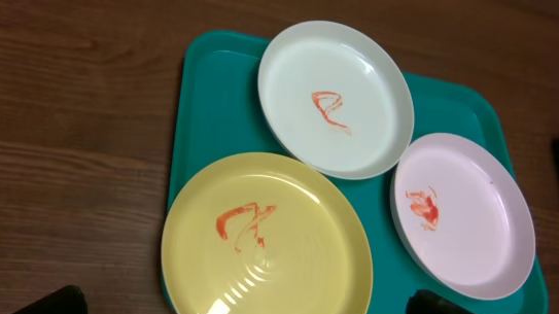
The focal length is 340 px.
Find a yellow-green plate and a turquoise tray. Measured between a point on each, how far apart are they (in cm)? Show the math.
Yellow-green plate: at (268, 257), depth ~ 29.4 cm
Turquoise tray: at (221, 129), depth ~ 33.7 cm
Difference in the image plane ~ 12.8 cm
Depth difference = 33.7 - 29.4 = 4.3 cm
Distance = sqrt(difference in the image plane**2 + depth difference**2) = sqrt(12.8**2 + 4.3**2) = 13.5 cm
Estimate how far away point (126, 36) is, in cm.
34.6
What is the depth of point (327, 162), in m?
0.349
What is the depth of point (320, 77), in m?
0.377
